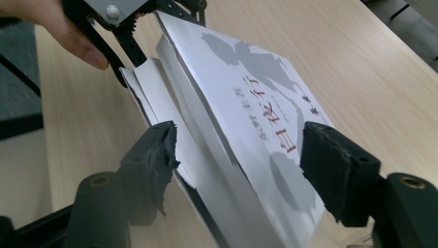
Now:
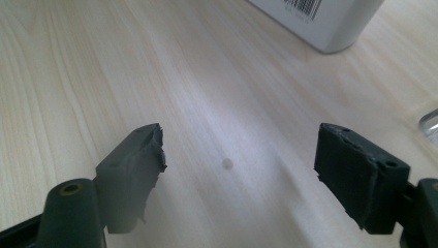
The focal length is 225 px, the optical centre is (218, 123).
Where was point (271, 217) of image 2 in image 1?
out of view
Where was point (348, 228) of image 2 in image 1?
out of view
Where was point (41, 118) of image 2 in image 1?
hidden
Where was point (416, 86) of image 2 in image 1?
hidden
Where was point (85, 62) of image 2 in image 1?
hidden
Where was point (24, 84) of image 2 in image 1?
hidden
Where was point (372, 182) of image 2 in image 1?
on the gripper
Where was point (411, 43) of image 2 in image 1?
hidden
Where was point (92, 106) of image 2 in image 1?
hidden
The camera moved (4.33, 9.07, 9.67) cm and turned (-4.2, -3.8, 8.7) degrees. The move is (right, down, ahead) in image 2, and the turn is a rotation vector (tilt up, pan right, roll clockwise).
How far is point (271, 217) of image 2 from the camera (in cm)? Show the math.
Match in image 1: out of view, so can't triangulate
Depth ≈ 11.8 cm
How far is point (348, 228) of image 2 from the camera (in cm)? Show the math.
Match in image 1: out of view, so can't triangulate
Depth ≈ 11.5 cm
